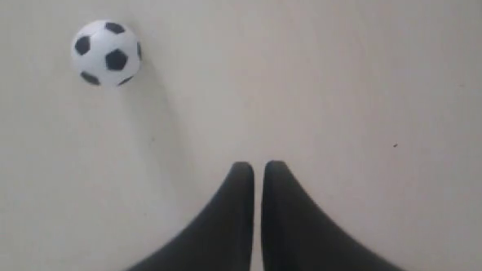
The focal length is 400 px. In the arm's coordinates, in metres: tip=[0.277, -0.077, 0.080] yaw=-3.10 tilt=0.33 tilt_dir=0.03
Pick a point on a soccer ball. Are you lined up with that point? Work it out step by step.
Soccer ball: at (105, 53)
Spot straight below the gripper: (323, 103)
Gap right in the image ≈ -0.104 m
Gap up in the image ≈ 0.025 m
Image right, in the arm's axes = (cos(yaw), sin(yaw)) = (cos(-3.10), sin(-3.10)) = (-0.999, -0.042)
Image up, in the arm's axes = (-sin(yaw), cos(yaw)) = (0.042, -0.999)
Move = gap right × image right + gap up × image up = -0.104 × (-0.999, -0.042) + 0.025 × (0.042, -0.999) = (0.105, -0.021) m
Goal = tip + move = (0.277, -0.077) + (0.105, -0.021) = (0.382, -0.098) m
Length of the move = √(0.105² + (-0.021)²) = 0.107 m
Lined up (within 0.02 m)? 0.107 ≥ 0.02, so no
